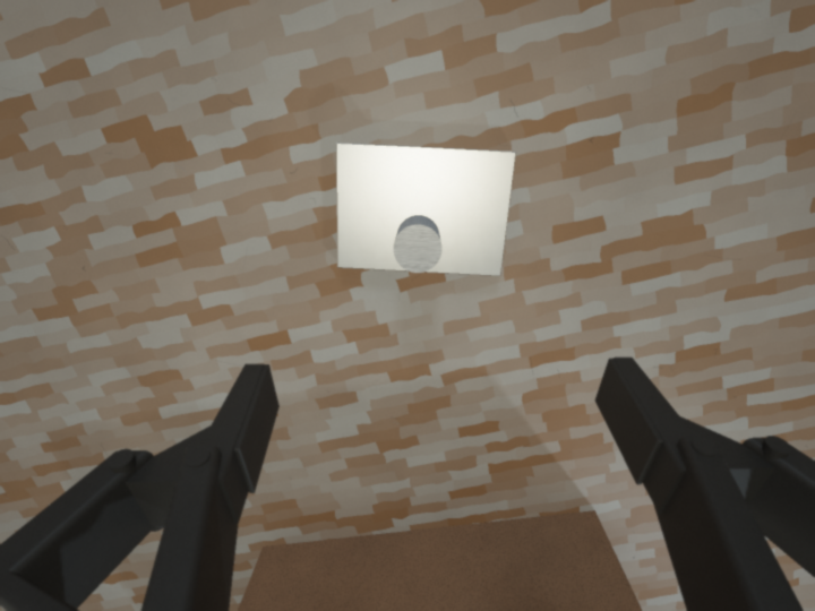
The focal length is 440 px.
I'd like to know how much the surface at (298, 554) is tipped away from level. 90 degrees
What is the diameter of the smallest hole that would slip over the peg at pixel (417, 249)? 24 mm
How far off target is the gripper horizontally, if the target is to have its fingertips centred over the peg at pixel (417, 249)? 14 mm
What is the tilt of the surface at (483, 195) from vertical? 90 degrees
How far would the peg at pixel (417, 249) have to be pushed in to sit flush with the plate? 32 mm
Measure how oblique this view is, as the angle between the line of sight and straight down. 20 degrees
